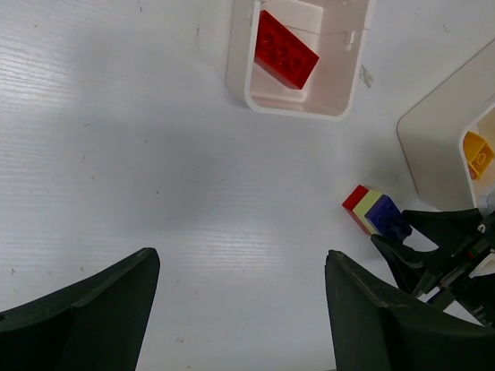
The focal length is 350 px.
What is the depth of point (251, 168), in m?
0.34
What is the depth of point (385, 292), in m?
0.09
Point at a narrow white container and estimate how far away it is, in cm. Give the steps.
Position in the image: (332, 27)
Opposite edges: (229, 47), (360, 61)
Span in pixels = sqrt((360 - 229)^2 + (61 - 47)^2) = 132 px
True span: about 10.6 cm
Distance from the camera = focal length * true span / span in pixels = 350 * 10.6 / 132 = 28.1 cm
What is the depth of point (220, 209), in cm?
34.3
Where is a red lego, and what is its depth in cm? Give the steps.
Position in the image: (282, 54)
Opposite edges: (265, 69), (293, 35)
Span in pixels = sqrt((293 - 265)^2 + (69 - 35)^2) = 44 px
True span: about 3.5 cm
Distance from the camera = focal length * true span / span in pixels = 350 * 3.5 / 44 = 27.8 cm
